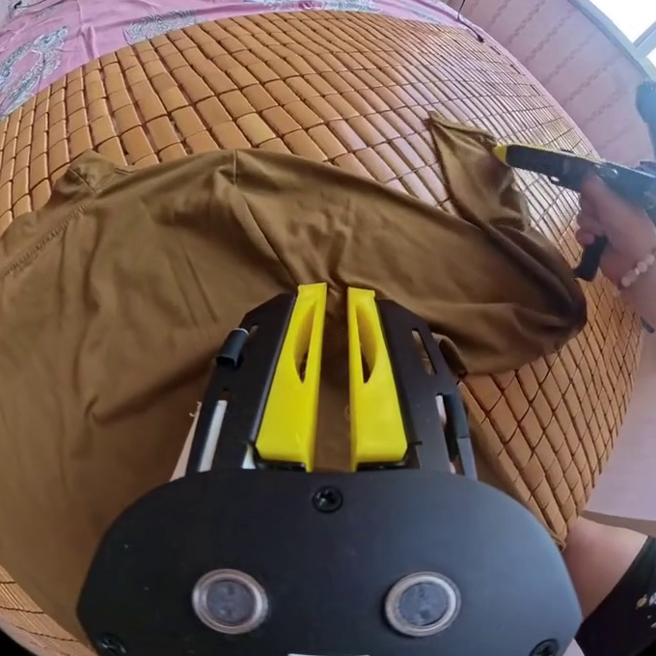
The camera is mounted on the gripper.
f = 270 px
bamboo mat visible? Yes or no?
Yes.
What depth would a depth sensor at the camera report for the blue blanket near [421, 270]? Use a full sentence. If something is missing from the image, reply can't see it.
can't see it
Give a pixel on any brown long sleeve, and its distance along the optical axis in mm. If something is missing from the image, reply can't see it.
[161, 277], 202 millimetres
